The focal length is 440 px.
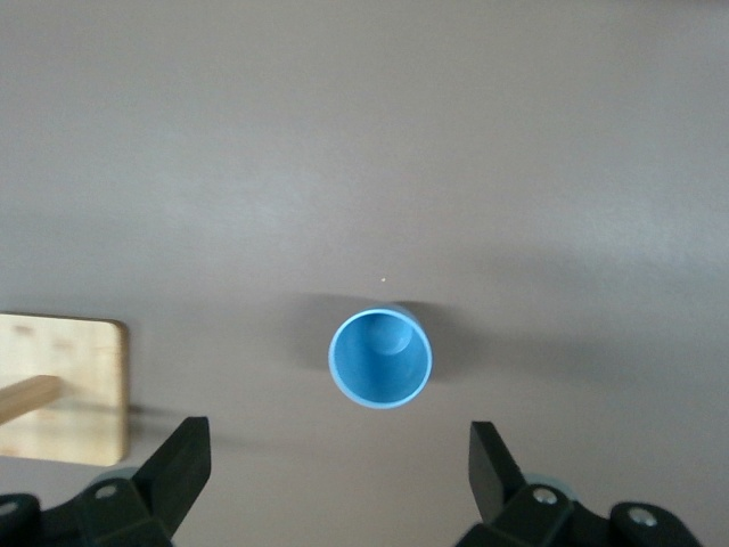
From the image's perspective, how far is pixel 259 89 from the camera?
43.4 centimetres

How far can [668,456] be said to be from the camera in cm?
43.2

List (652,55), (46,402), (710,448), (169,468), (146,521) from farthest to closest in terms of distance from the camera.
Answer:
(46,402), (710,448), (652,55), (169,468), (146,521)

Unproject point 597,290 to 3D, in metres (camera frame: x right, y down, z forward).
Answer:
(0.221, 0.011, 0.423)

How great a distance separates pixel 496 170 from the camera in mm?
422

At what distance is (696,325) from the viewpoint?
1.373ft

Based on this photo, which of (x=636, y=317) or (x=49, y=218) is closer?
(x=636, y=317)

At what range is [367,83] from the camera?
0.424 metres

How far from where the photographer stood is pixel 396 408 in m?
0.452

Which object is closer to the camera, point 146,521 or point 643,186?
point 146,521

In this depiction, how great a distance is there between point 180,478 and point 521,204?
1.245ft

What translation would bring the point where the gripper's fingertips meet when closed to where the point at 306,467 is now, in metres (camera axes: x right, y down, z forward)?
(-0.054, 0.139, 0.302)

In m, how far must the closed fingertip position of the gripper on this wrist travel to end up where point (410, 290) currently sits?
0.285

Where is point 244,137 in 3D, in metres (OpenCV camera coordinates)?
(-0.124, -0.141, 0.440)

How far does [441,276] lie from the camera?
0.436 metres

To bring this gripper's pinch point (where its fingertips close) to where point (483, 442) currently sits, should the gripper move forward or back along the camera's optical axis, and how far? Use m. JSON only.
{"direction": "back", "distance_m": 0.033}

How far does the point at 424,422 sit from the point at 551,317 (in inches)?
6.49

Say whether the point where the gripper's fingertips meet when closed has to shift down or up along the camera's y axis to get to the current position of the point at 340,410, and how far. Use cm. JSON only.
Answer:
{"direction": "down", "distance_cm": 7.5}

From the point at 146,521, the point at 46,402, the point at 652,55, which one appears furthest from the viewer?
the point at 46,402

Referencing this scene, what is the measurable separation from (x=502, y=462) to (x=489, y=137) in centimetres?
36.0

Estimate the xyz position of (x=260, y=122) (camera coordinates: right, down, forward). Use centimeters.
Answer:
(-10.7, -15.5, 43.7)

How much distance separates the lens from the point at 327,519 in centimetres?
47.0

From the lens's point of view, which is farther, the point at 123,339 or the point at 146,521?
the point at 123,339

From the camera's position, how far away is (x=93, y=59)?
17.55 inches

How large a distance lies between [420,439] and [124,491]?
0.381m

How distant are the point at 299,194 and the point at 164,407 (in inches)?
10.70

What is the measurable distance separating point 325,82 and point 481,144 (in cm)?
16.2
